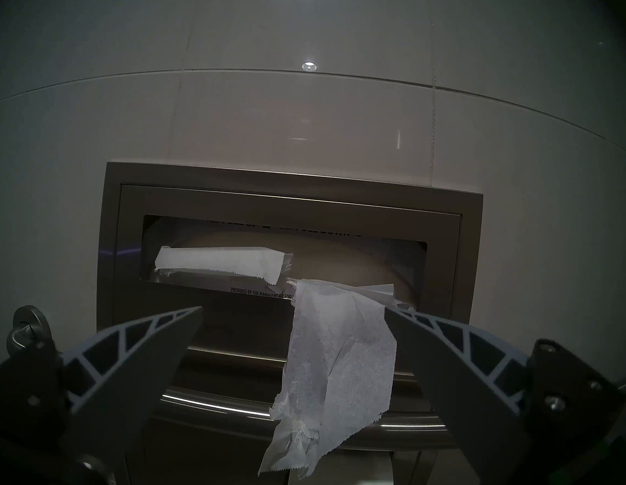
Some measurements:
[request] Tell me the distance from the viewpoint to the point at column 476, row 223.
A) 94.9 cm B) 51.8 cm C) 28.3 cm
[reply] C
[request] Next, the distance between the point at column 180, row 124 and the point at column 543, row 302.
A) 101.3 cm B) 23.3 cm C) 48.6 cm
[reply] C
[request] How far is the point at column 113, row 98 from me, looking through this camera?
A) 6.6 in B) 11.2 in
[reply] B
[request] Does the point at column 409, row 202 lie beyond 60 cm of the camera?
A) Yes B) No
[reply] B
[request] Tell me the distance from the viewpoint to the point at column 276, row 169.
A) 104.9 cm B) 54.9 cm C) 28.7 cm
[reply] C
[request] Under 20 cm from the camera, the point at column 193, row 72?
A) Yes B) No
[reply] B
